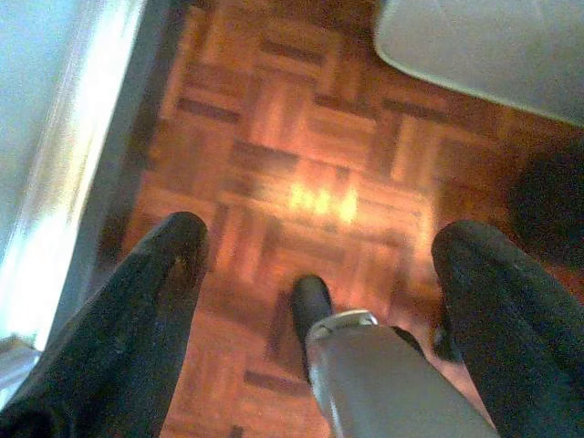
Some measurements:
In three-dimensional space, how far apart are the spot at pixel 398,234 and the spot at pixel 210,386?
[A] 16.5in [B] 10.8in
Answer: [A] 16.5in
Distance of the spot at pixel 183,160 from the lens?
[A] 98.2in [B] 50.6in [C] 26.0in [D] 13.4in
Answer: [C] 26.0in
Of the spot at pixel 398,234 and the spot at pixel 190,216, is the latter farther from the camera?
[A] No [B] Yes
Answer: [A] No
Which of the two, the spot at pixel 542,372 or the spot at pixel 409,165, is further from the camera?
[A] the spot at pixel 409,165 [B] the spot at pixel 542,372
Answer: [A] the spot at pixel 409,165
